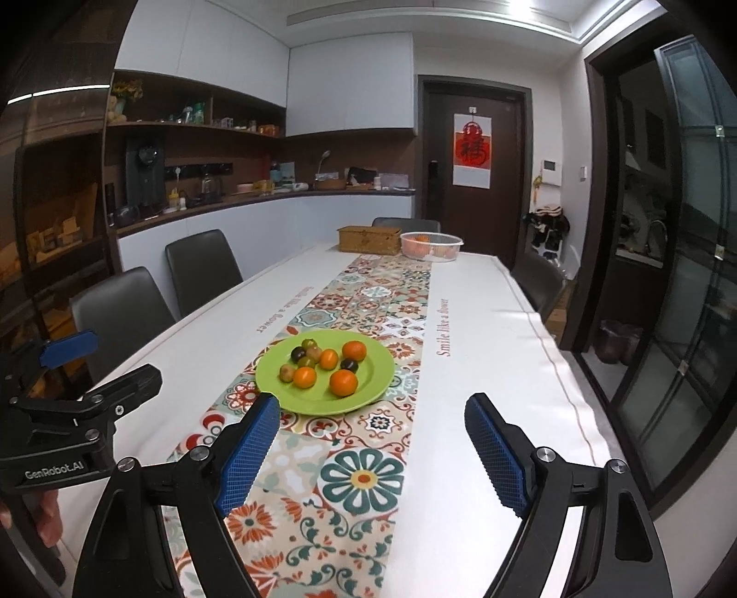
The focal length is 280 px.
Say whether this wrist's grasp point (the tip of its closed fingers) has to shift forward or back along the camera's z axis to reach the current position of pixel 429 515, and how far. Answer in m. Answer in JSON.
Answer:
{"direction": "forward", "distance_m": 0.106}

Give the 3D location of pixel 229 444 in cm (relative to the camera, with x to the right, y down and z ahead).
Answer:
(-4.7, 4.2, 7.8)

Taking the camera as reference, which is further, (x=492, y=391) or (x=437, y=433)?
(x=492, y=391)

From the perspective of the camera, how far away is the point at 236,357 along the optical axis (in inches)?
19.10

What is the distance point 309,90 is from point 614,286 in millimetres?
2733

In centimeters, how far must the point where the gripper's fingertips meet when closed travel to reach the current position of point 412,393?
30.1

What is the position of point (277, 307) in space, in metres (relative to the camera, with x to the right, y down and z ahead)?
(-0.238, -0.022, 0.686)

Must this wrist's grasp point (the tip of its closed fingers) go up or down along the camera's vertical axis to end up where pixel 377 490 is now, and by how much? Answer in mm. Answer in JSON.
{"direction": "down", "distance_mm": 151}

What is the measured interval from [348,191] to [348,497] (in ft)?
7.018

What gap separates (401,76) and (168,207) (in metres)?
1.807

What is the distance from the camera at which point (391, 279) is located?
2.878 ft

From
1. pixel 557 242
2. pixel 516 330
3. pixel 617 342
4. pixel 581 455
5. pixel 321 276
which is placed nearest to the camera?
pixel 581 455

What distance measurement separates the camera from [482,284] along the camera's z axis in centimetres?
86.5

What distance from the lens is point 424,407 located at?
0.387 m

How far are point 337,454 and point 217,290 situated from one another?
113.5 centimetres

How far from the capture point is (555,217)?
1.757 metres

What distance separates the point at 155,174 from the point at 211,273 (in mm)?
744

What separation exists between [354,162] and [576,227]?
185.0 cm

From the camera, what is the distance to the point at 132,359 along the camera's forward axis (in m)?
0.442

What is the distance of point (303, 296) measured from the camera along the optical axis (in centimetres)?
75.0

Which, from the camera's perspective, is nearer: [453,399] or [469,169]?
[453,399]

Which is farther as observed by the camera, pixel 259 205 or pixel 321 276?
pixel 259 205

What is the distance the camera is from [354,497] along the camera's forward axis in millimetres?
256

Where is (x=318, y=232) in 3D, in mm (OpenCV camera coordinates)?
(-440, -679, 2185)

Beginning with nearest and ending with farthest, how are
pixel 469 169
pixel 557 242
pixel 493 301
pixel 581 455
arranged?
1. pixel 581 455
2. pixel 493 301
3. pixel 557 242
4. pixel 469 169

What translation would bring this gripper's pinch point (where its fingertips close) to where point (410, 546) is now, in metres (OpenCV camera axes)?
(0.034, 0.183, 0.075)

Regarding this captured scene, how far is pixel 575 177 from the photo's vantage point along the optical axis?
154.0 cm
